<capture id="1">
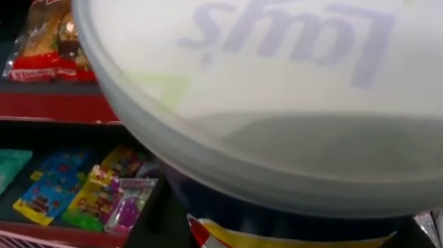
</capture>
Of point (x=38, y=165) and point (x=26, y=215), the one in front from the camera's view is point (x=26, y=215).
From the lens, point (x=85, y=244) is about 75.2 centimetres away.
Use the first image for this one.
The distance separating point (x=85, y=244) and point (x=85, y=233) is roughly 2.7 centimetres.
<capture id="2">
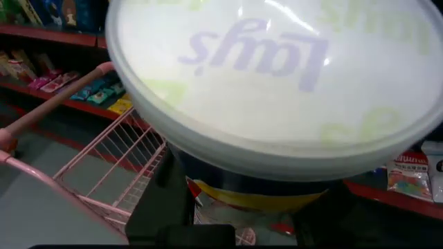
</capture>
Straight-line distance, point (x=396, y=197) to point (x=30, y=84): 195.9 centimetres.
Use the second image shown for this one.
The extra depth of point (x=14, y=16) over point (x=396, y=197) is 31.1 centimetres.
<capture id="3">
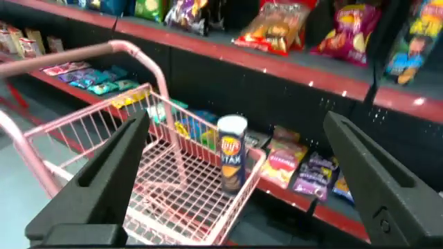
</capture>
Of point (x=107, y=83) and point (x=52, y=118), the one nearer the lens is point (x=107, y=83).
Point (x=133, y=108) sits 104.3 centimetres from the camera.
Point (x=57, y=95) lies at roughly 177.0 centimetres from the camera.
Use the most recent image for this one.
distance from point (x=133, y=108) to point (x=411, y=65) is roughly 99.1 centimetres
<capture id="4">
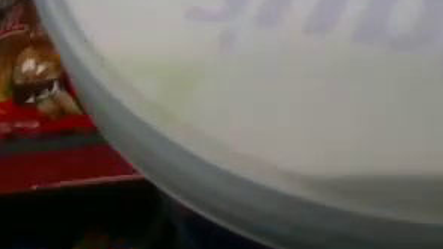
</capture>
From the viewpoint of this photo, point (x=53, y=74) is 55.0 centimetres away.
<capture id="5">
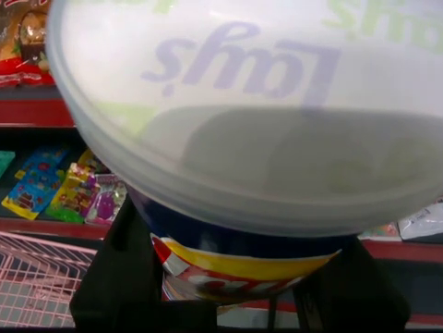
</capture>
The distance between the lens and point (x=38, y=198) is 74.3 centimetres.
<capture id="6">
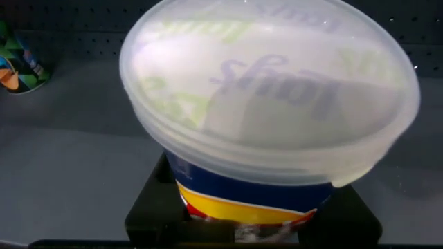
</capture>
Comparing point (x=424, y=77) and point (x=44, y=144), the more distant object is point (x=424, y=77).
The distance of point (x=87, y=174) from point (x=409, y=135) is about 38.7 centimetres.
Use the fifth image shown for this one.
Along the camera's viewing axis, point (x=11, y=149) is 85.6 centimetres out.
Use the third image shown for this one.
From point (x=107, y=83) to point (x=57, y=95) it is 89.5 centimetres.
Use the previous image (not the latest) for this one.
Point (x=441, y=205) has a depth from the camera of 69.7 centimetres.
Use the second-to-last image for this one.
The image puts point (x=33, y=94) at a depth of 40.9 centimetres.
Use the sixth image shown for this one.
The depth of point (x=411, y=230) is 21.4 centimetres.
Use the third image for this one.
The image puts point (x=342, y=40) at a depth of 66.1 centimetres.
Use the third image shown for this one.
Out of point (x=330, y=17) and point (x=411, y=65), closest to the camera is point (x=411, y=65).
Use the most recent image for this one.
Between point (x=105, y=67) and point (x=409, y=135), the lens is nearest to point (x=409, y=135).
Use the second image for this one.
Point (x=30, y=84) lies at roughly 140.9 centimetres from the camera.
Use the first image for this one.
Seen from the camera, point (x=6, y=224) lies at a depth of 77.5 centimetres.
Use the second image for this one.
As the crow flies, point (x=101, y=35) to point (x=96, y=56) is 55.2 centimetres.
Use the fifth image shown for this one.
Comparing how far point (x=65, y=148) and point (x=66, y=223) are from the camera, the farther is point (x=65, y=148).
